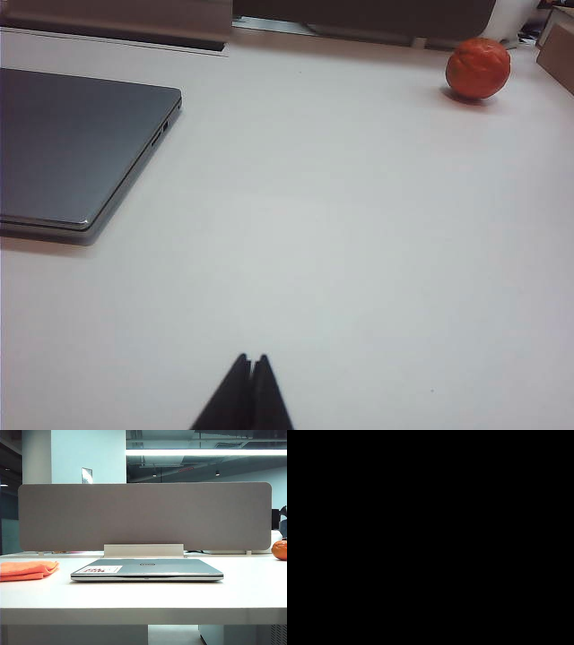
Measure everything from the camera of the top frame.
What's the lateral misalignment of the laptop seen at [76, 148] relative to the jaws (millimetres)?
Looks like 169 mm left.
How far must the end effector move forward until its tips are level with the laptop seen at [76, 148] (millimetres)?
Estimated 242 mm.
